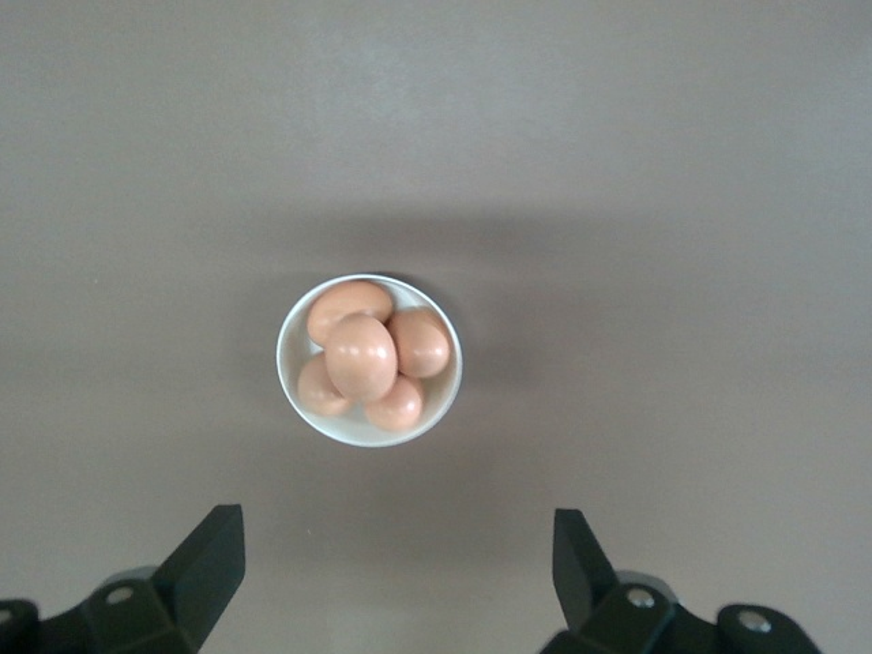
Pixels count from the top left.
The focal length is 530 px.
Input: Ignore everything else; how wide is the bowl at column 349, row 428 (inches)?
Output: 4.8
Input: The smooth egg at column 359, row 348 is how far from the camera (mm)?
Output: 317
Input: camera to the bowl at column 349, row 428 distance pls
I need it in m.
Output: 0.360
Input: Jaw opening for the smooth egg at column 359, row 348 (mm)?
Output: 42
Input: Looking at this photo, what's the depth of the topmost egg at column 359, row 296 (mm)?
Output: 339
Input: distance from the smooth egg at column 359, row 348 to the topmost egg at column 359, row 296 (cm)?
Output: 3.9
